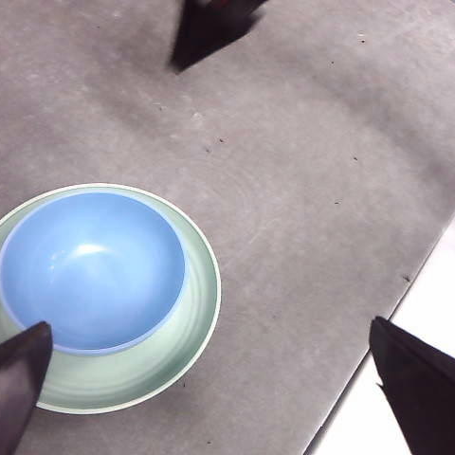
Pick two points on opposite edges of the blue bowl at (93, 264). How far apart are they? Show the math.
Real span ≈ 13.2 cm
Edges: (15, 226), (168, 315)
Apparent span = √((168 - 15)² + (315 - 226)²) = 177 px
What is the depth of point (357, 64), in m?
0.635
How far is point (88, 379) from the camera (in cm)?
32.2
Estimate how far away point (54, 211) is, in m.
0.344
